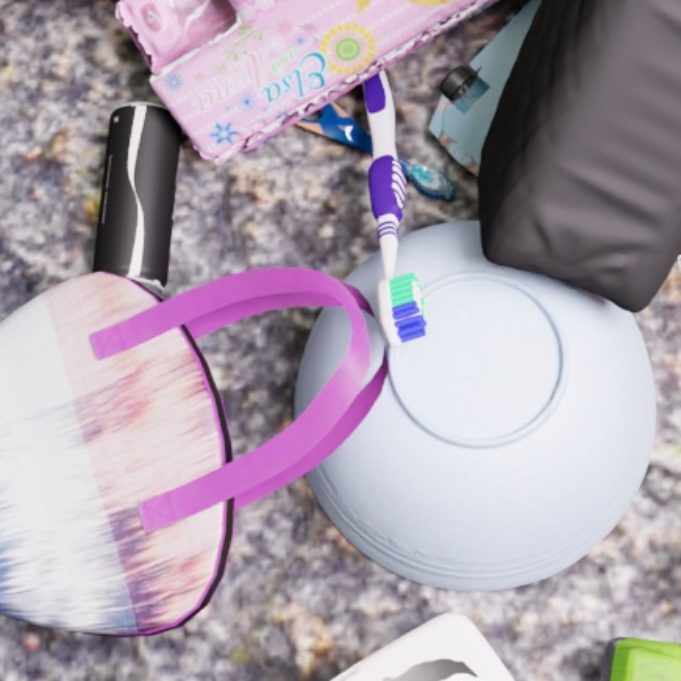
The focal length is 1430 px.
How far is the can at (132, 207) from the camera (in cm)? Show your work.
Edges: (147, 103), (128, 278)
True span across the view ≈ 7.5 cm
Span in pixels = √((147 - 128)² + (278 - 103)²) = 176 px
Distance = focal length · true span / span in pixels = 1430 · 7.5 / 176 = 60.9 cm
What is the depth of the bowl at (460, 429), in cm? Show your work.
Edges: (553, 280), (432, 587)
True span across the view ≈ 12.9 cm
Span in pixels = √((553 - 432)² + (587 - 280)²) = 330 px
Distance = focal length · true span / span in pixels = 1430 · 12.9 / 330 = 55.9 cm
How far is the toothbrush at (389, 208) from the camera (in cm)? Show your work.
Edges: (371, 77), (404, 342)
True span across the view ≈ 10.8 cm
Span in pixels = √((404 - 371)² + (342 - 77)²) = 267 px
Distance = focal length · true span / span in pixels = 1430 · 10.8 / 267 = 57.8 cm
